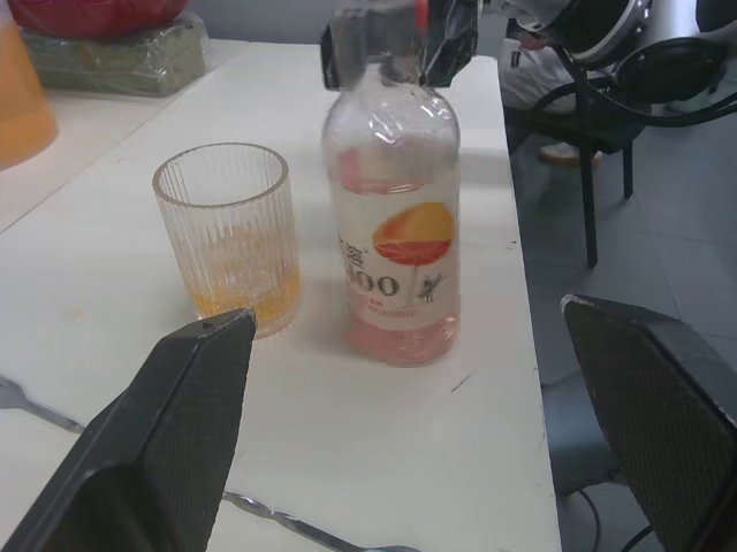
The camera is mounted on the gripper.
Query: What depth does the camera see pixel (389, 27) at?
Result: 16.6 cm
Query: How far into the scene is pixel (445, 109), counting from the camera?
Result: 18.9 cm
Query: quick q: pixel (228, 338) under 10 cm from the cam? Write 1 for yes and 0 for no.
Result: 1
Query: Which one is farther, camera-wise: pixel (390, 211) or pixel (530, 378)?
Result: pixel (530, 378)
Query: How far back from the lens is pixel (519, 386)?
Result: 24.4 cm
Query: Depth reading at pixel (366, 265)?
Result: 21.5 cm
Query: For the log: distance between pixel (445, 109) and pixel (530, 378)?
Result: 15.0 cm
